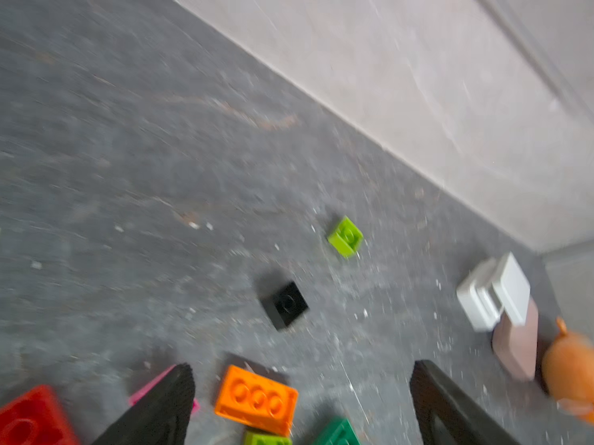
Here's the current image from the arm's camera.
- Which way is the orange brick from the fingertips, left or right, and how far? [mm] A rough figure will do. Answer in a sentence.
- The horizontal offset in the image from the tool tip to the orange brick is 39mm left.
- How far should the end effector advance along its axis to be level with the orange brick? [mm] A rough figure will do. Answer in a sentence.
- To be level with the orange brick, the gripper must still advance 72mm.
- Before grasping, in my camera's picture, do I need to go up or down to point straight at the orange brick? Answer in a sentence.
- For pointing at the orange brick, the required shift in the wrist image is down.
